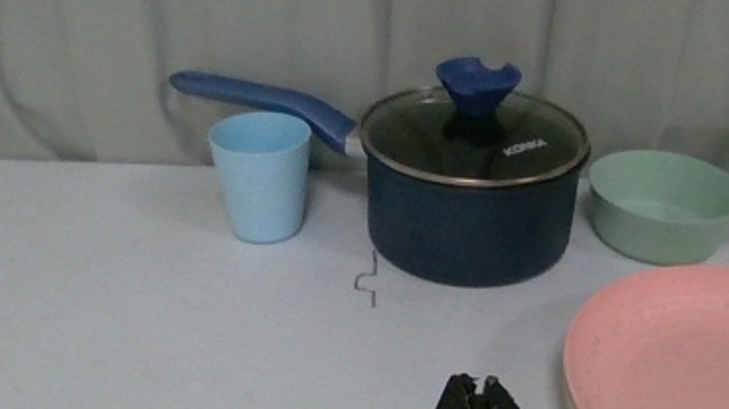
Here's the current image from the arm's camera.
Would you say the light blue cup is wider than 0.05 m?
yep
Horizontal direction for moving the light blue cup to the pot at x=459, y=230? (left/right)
right
